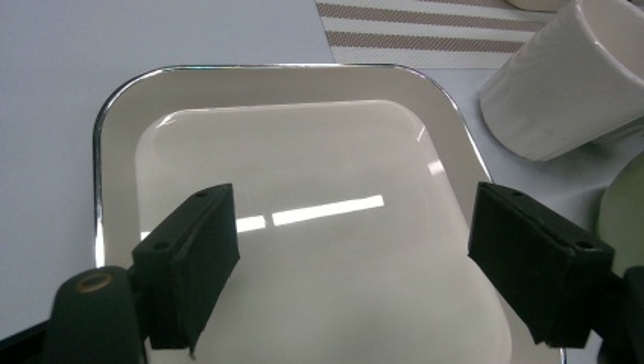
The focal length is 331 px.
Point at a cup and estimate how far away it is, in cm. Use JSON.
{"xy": [566, 81], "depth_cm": 14.9}
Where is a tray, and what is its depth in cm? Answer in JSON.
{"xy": [304, 84], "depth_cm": 14.8}
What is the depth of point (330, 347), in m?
0.121
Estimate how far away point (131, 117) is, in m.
0.119
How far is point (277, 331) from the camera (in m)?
0.118
